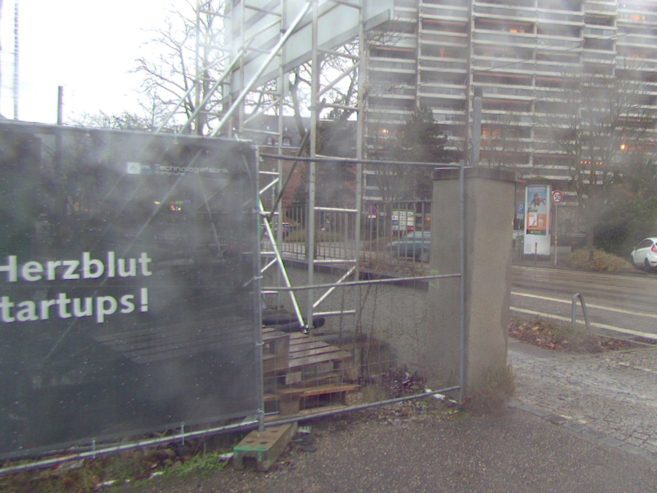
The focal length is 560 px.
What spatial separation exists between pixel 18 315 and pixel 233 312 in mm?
4062

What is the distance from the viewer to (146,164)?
3719cm

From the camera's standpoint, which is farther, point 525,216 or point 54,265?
point 525,216

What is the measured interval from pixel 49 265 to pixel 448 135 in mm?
59866

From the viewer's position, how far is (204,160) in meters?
28.6

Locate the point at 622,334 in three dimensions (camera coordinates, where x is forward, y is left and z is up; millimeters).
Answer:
(8470, -4751, -1375)

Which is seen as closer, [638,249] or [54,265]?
[54,265]

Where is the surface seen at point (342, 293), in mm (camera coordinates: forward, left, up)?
(6458, -170, -519)

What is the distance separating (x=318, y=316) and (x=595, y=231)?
95.3 ft

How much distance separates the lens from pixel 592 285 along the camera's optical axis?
48.4ft

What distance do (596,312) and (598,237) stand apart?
73.1 ft

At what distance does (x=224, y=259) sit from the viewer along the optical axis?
9290mm

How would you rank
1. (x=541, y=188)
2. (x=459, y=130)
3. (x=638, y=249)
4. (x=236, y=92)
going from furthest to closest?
(x=459, y=130) → (x=541, y=188) → (x=638, y=249) → (x=236, y=92)

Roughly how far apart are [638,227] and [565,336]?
81.4 ft

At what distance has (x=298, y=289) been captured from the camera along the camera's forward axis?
24.7ft

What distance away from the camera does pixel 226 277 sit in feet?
27.0

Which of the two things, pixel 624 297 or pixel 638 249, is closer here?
pixel 624 297

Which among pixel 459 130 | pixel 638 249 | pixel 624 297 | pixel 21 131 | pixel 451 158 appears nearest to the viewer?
pixel 21 131

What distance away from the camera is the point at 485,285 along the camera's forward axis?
14701 mm

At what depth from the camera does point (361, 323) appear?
603 centimetres

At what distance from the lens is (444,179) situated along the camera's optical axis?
52.9m

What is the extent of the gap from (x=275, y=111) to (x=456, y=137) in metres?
46.0

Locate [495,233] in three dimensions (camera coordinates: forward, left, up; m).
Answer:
(41.19, -12.77, 0.98)
